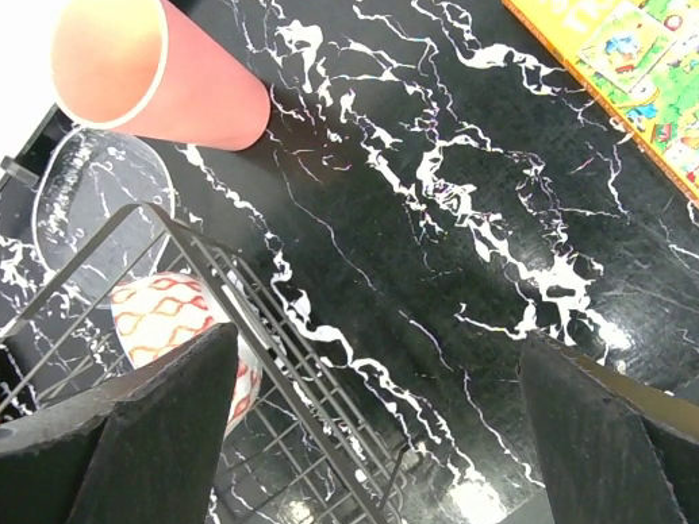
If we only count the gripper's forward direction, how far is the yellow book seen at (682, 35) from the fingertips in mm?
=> about 204 mm
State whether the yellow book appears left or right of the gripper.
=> right
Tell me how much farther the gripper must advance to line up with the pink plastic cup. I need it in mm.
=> about 252 mm
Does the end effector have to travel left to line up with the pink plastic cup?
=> yes
